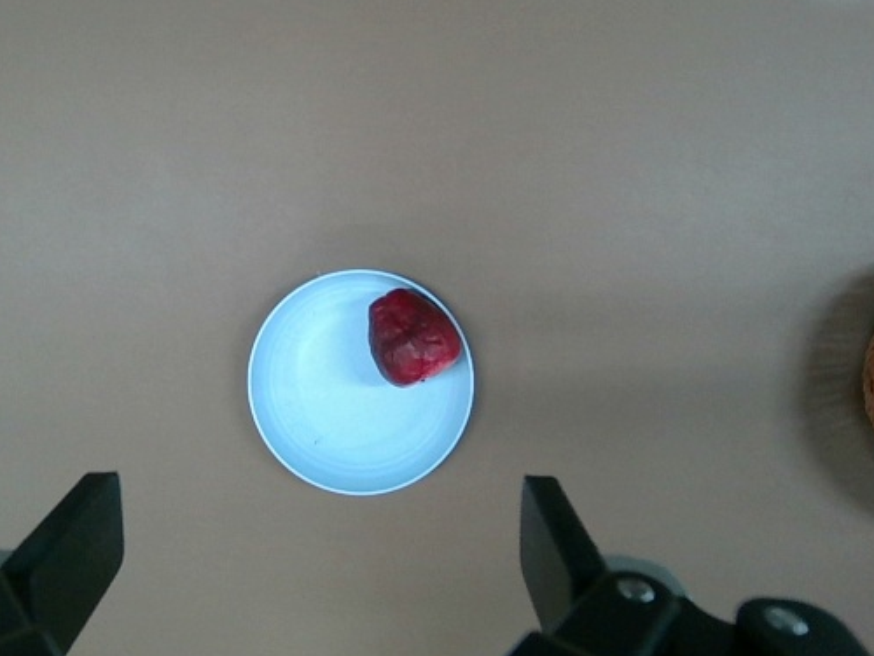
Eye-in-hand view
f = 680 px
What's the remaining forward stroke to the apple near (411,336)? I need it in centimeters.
38

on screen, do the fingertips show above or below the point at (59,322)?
below

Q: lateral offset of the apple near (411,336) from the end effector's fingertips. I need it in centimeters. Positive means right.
5

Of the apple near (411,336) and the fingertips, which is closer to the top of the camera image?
the apple near (411,336)

